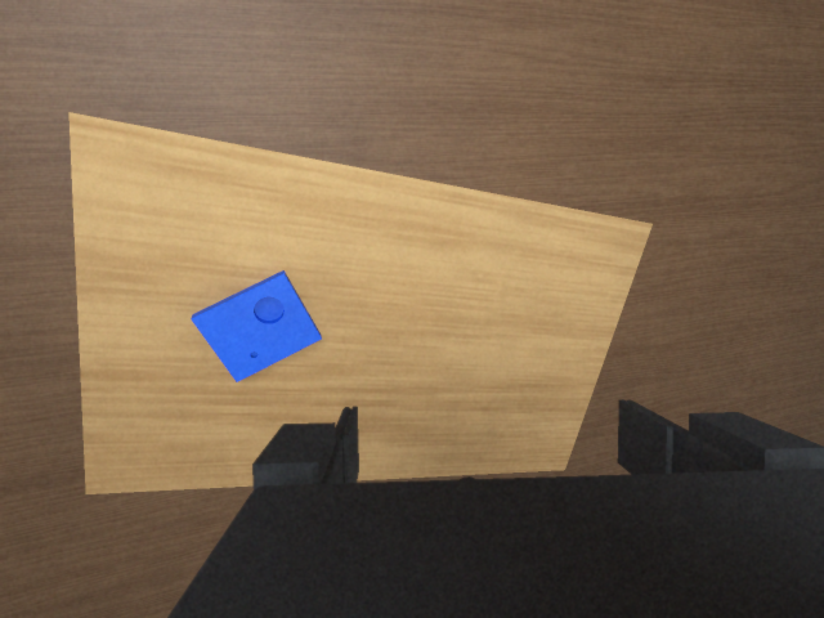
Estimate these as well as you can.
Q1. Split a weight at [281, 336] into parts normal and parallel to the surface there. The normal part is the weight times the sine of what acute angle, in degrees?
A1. 90 degrees

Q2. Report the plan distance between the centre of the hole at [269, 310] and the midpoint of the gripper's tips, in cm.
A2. 7.3 centimeters

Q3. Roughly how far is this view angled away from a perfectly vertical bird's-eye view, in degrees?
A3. 27 degrees

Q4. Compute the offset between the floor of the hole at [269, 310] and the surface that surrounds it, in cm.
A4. 0.6 centimeters

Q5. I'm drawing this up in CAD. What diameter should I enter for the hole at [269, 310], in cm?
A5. 1.8 centimeters

